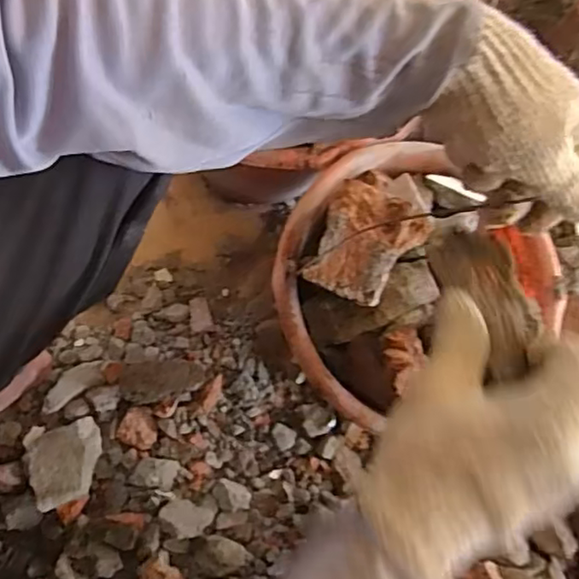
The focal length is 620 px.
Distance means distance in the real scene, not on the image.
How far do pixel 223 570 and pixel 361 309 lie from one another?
10.73 inches

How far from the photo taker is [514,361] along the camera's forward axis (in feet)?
1.13

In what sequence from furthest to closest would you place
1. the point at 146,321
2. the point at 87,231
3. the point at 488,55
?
the point at 146,321, the point at 87,231, the point at 488,55

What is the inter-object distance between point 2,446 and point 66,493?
0.10 m

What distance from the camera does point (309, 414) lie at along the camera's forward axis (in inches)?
25.18

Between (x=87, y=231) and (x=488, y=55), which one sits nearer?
(x=488, y=55)

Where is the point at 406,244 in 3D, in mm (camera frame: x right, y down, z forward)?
(90, -36, 525)

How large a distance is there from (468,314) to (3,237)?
25.6cm

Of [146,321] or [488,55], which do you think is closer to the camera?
[488,55]

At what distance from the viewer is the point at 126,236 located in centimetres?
35.9

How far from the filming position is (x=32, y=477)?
0.55 metres

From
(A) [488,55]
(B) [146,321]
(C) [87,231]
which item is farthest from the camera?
(B) [146,321]

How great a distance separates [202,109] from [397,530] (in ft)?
0.71

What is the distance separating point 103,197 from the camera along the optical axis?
1.082ft

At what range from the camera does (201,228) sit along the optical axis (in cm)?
68.6

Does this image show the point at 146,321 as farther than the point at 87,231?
Yes

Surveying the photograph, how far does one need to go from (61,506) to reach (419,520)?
0.41 m

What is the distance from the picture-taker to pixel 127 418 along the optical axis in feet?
1.96

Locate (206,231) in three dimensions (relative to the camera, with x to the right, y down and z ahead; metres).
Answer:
(-0.098, -0.064, 0.687)

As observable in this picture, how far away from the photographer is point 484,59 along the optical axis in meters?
0.30

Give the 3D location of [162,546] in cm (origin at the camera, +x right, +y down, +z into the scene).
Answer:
(-12.1, 23.9, 56.4)

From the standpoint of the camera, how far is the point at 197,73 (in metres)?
0.28

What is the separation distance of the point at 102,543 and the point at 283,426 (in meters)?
0.20
